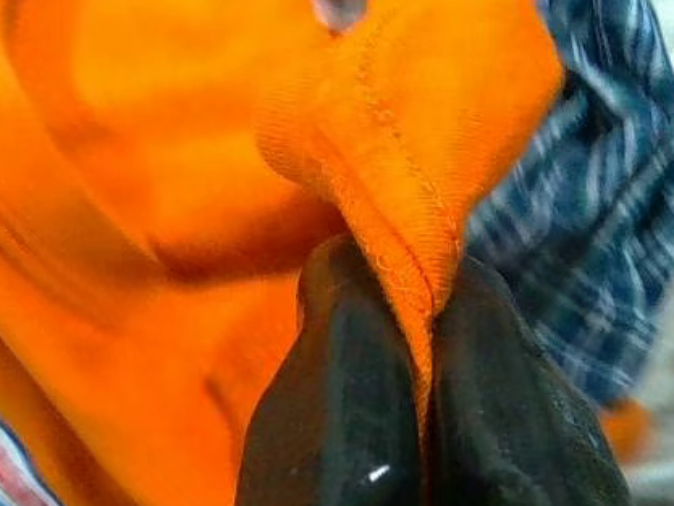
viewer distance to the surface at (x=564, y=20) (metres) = 0.20
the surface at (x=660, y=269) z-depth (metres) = 0.21
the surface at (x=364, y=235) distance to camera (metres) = 0.07
